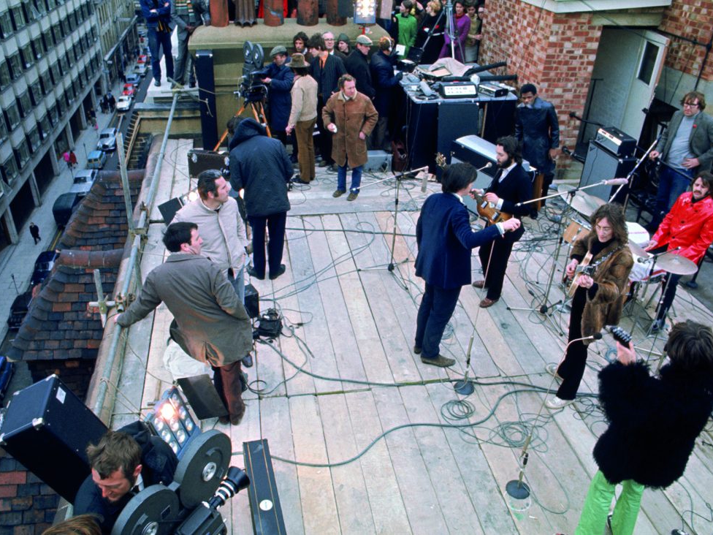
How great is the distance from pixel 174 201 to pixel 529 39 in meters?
6.00

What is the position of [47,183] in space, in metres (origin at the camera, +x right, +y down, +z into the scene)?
(-17.81, -4.83, 34.26)

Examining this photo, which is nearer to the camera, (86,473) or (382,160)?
(86,473)

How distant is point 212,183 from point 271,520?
97.3 inches

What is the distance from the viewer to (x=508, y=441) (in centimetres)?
441

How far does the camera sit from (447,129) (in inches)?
336

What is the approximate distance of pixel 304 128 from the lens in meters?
7.93

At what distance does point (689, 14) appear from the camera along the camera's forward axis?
28.1ft

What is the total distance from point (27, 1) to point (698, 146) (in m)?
33.7

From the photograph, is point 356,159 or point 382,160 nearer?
point 356,159

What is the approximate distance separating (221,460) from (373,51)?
7.94 meters

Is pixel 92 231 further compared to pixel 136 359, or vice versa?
pixel 92 231

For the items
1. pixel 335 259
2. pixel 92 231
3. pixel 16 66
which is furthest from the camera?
pixel 16 66

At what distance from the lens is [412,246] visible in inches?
271

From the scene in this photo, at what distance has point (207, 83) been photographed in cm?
893

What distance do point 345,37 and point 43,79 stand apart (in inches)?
1180

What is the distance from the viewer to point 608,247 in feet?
14.4

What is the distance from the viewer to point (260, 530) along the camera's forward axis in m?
3.23

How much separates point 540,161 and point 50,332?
625 cm

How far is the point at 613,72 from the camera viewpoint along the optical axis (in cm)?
1008

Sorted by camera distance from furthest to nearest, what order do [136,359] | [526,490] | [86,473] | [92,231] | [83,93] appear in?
[83,93] → [92,231] → [136,359] → [526,490] → [86,473]

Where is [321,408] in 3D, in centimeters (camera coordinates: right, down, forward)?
(-27, 110, 462)

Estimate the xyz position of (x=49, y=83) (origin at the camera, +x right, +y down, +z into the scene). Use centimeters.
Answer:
(-1737, -1039, 3357)
